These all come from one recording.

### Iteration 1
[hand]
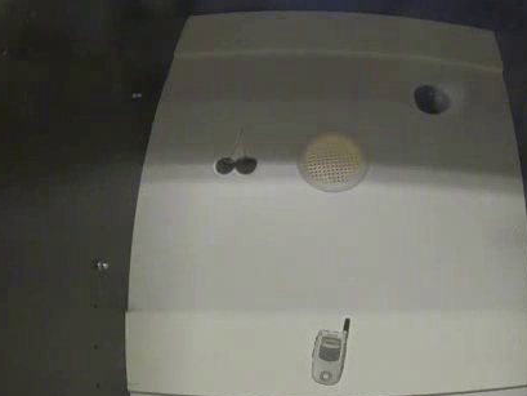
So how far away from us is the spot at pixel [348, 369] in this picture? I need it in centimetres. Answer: 27.1 centimeters
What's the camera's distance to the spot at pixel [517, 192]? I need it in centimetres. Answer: 31.0 centimeters

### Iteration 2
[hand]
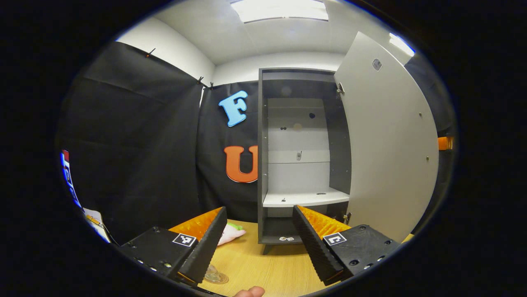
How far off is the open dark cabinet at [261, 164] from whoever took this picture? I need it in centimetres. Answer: 41.2 centimeters
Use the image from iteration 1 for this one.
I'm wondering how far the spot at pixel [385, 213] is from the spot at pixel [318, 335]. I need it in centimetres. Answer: 12.0 centimeters

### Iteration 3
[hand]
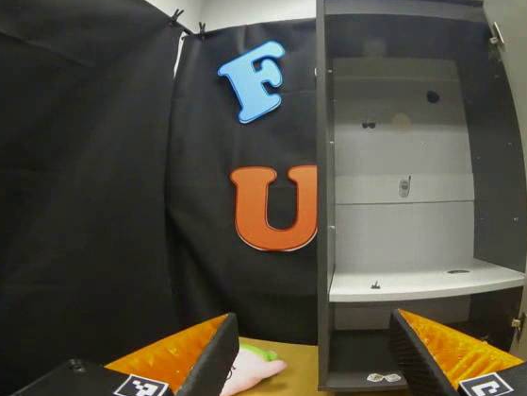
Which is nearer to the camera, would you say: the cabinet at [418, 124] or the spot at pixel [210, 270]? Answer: The cabinet at [418, 124]
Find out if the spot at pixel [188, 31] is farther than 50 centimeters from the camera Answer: Yes
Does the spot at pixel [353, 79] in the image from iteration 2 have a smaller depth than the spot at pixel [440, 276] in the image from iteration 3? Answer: Yes
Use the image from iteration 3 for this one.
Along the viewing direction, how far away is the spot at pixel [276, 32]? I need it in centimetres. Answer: 100.7 centimeters
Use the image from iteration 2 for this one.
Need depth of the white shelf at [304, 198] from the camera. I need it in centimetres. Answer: 45.0 centimeters
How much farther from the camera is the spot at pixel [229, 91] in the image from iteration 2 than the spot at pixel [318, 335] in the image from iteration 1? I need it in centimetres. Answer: 74.8 centimeters
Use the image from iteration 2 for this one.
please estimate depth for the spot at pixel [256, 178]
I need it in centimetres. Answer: 85.5 centimeters
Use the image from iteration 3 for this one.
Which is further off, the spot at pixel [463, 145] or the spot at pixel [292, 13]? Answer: The spot at pixel [292, 13]
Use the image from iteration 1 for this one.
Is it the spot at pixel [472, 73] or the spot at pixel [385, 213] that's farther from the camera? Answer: The spot at pixel [472, 73]
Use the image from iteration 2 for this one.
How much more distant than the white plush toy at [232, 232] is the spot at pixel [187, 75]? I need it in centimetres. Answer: 27.4 centimeters
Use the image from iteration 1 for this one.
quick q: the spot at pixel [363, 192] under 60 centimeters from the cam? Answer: Yes
